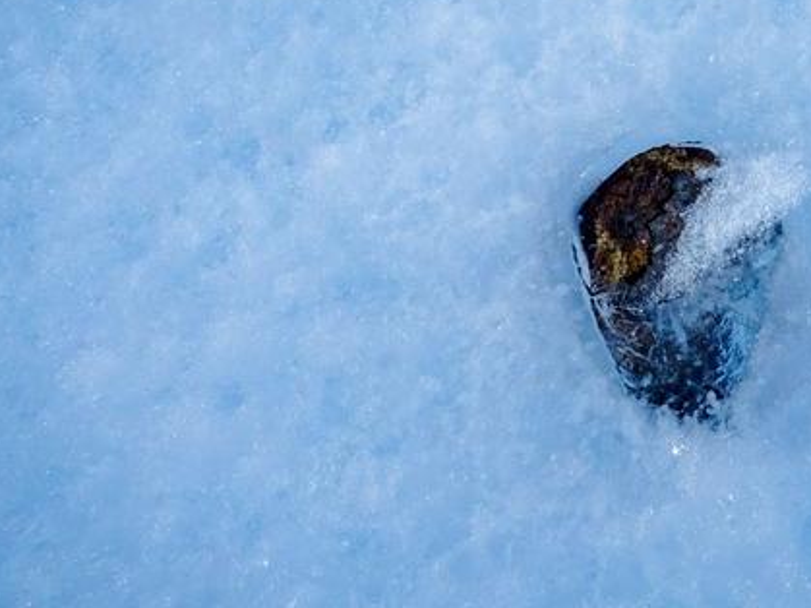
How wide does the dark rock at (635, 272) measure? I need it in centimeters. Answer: 8.4 centimeters
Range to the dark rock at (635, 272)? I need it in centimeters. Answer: 62.2 centimeters
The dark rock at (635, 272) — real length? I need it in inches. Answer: 4.7 inches
